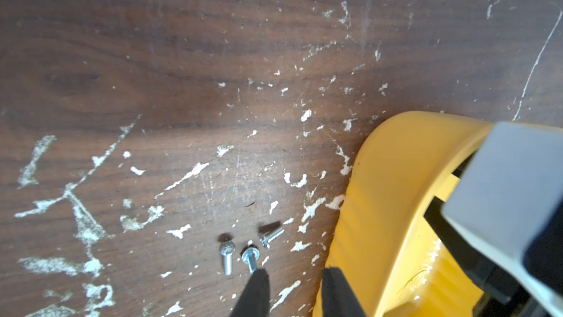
the longer screw at 251,253 observed depth (cm): 16.5
sideways offset of the longer screw at 251,253 from fingertips (cm; positive means right): -2.7
